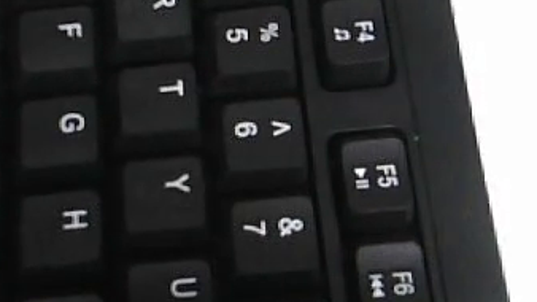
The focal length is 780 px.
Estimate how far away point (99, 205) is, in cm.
14.1
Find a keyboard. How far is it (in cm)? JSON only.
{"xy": [78, 85], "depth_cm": 14.9}
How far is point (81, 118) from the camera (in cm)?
14.6
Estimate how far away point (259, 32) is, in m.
0.15
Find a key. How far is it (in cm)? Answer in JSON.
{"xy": [262, 132], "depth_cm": 14.2}
